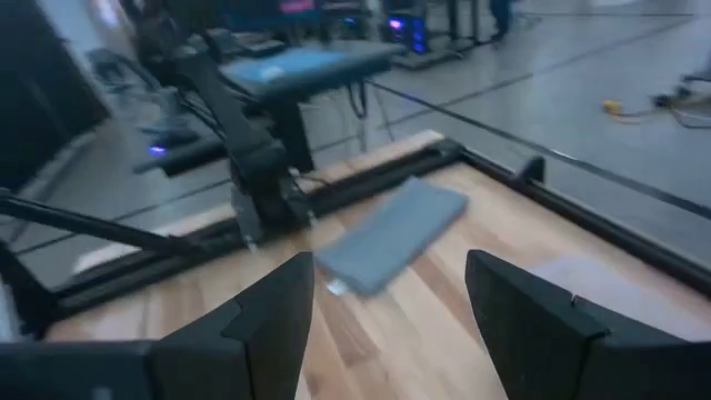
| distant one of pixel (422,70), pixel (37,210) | pixel (422,70) |
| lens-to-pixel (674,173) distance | 1.96 meters |
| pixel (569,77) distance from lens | 3.45 meters |
